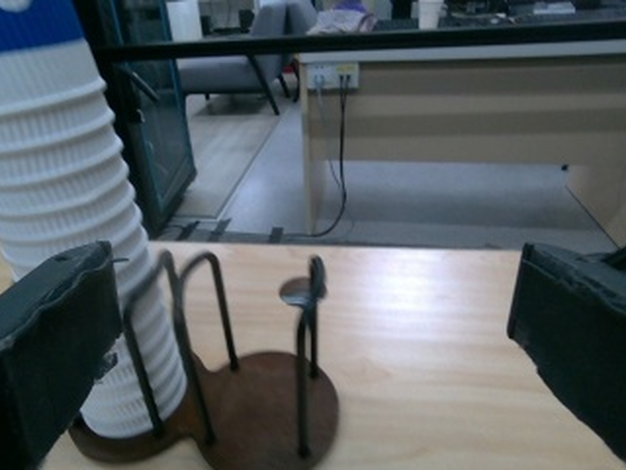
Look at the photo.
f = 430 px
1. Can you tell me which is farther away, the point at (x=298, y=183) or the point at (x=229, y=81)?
point at (x=229, y=81)
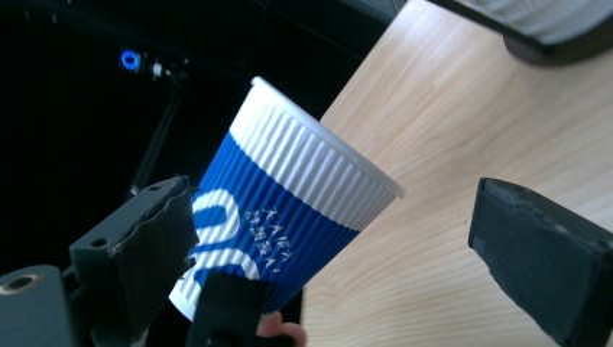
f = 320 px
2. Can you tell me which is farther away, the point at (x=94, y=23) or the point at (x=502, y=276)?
point at (x=94, y=23)
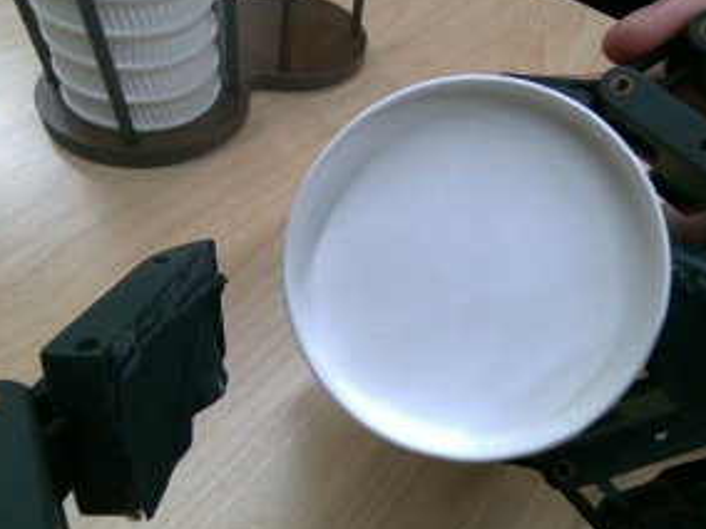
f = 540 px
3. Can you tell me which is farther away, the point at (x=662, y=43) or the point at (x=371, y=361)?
point at (x=662, y=43)
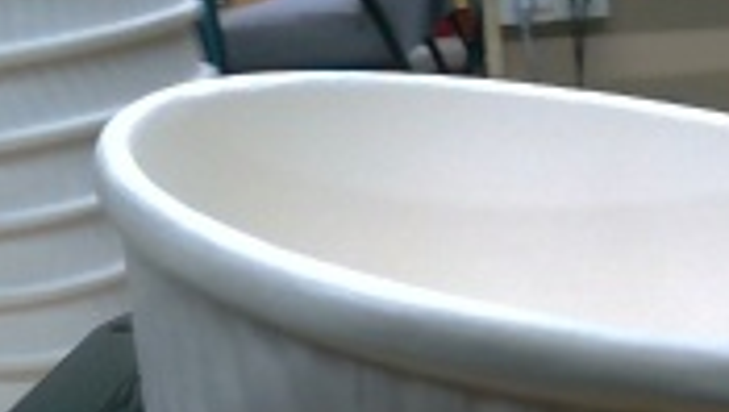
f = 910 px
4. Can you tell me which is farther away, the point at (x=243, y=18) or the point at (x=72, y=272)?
point at (x=243, y=18)
